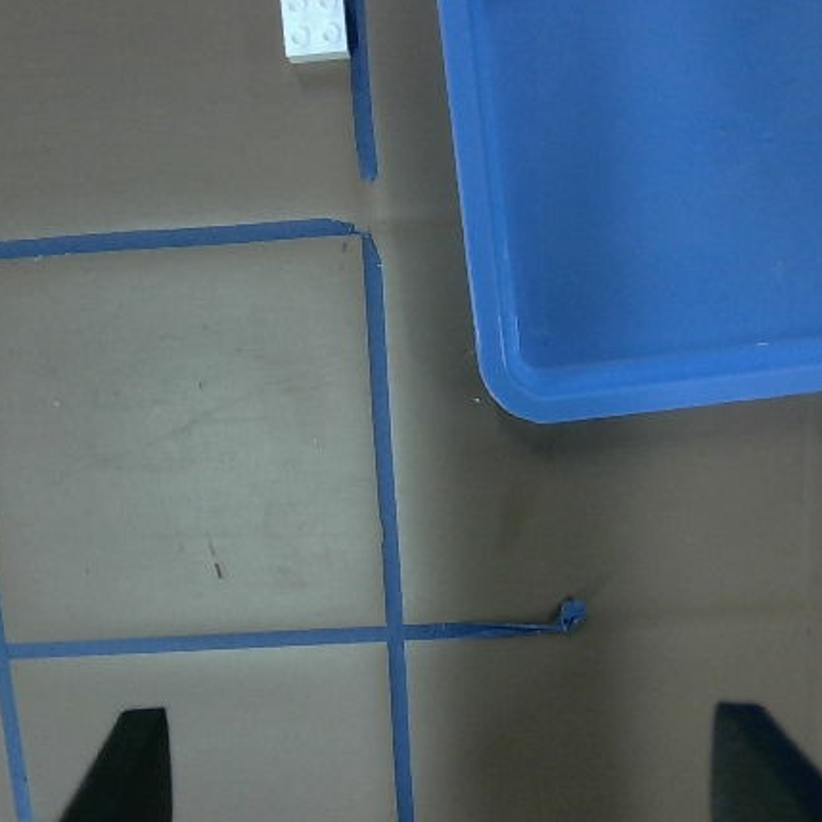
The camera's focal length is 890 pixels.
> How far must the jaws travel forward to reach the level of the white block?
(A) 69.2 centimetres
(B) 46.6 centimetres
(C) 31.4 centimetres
C
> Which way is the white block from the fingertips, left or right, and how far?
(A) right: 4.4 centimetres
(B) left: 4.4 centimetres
B
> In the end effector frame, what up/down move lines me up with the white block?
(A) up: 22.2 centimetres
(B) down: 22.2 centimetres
A
